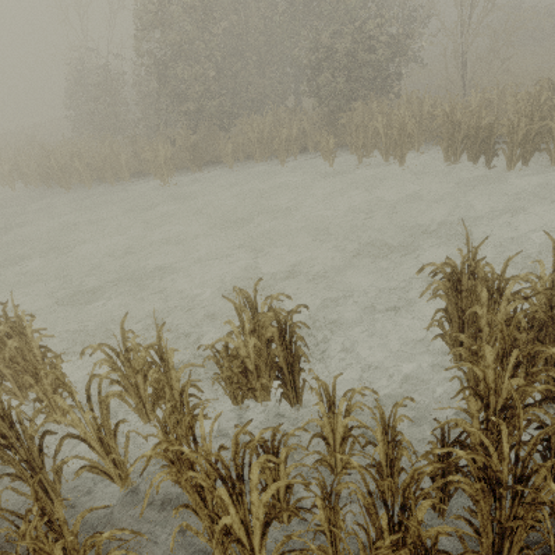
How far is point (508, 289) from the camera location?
17.8ft

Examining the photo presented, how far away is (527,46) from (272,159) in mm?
27635

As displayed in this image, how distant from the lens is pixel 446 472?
404cm

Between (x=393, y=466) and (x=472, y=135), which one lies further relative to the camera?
(x=472, y=135)

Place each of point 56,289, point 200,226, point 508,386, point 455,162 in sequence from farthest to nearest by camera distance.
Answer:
1. point 455,162
2. point 200,226
3. point 56,289
4. point 508,386

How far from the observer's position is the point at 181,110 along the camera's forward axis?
69.0ft

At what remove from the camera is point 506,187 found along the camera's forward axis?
12.9 m

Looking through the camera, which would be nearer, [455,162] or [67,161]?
[455,162]

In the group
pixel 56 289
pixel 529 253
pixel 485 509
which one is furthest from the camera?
pixel 56 289

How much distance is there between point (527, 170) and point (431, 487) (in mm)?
12827

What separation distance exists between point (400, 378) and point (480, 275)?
1.77 metres

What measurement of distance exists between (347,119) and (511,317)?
14.0 meters

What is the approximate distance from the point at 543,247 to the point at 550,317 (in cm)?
510

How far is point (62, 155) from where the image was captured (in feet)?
72.6

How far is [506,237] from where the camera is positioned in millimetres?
10140

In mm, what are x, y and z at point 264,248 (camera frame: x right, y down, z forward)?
(-385, -656, 11839)

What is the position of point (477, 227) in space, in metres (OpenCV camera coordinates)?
(4.54, -1.03, 10.84)

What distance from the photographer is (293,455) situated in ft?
17.6

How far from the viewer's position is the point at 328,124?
2060cm

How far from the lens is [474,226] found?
1093cm

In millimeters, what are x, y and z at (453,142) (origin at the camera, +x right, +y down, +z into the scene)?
(5472, -4060, 15219)

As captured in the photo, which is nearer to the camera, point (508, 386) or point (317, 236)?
point (508, 386)

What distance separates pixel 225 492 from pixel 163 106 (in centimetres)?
2645
